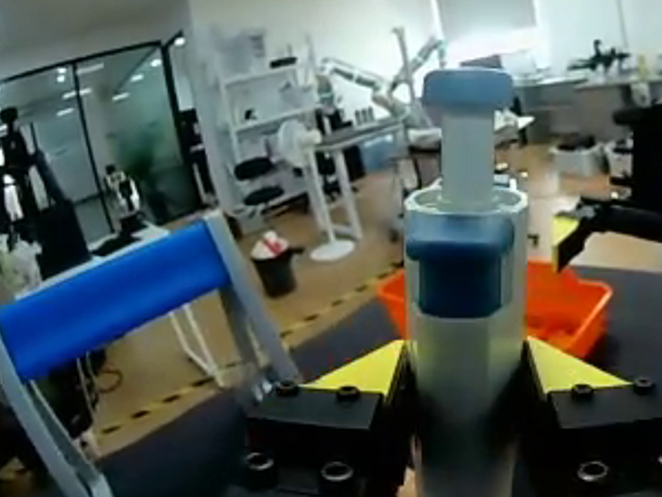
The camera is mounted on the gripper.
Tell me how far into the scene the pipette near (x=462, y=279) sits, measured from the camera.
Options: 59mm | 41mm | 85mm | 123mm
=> 85mm
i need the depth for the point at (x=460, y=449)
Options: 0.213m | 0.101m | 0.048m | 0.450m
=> 0.101m
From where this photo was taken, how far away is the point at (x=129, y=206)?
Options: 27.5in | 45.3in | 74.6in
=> 74.6in
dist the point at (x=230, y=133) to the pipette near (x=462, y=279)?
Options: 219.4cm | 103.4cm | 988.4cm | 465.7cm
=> 465.7cm
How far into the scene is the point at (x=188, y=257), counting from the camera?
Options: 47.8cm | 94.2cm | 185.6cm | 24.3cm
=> 47.8cm
